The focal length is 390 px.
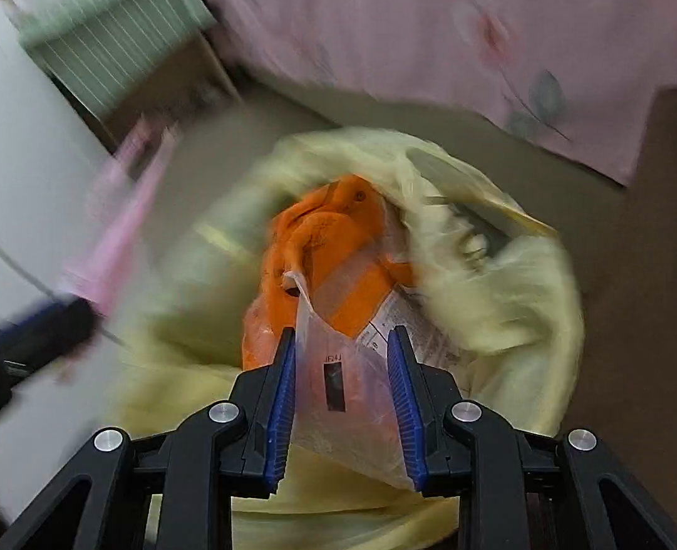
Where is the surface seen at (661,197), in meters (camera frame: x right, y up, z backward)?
(0.163, 0.035, -0.142)

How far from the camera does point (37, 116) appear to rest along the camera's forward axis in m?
0.749

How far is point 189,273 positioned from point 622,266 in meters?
0.235

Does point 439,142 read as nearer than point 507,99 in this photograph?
No

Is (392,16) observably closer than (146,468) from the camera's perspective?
No

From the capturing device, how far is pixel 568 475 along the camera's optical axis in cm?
5.5

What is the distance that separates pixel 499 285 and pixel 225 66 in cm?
162.8

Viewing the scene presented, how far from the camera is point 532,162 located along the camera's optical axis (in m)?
0.487

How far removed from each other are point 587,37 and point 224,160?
119.6 centimetres

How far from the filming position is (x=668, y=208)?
0.137 metres

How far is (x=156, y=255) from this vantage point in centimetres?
111.8

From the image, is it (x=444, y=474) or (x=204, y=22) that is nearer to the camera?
(x=444, y=474)

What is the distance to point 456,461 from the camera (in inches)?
2.60

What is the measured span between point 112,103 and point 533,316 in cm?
152.8

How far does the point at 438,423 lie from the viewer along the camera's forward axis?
3.03 inches

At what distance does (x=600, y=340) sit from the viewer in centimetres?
12.6

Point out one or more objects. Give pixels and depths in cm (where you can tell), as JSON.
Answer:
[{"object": "trash bag", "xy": [500, 297], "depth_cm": 13.6}, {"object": "pink wrapper", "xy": [123, 223]}, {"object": "printed label", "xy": [335, 374], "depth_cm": 12.3}]

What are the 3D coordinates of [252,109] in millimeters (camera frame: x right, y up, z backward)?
(-337, 636, -1383)
